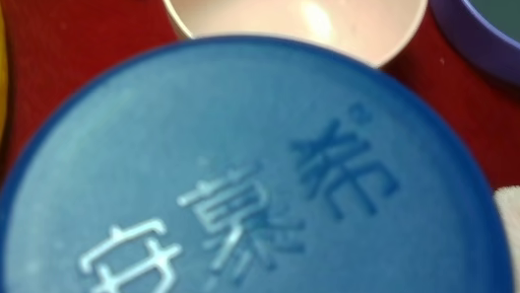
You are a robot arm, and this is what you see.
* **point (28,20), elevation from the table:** 0.000 meters
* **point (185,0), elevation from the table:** 0.031 meters
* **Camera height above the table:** 0.321 meters
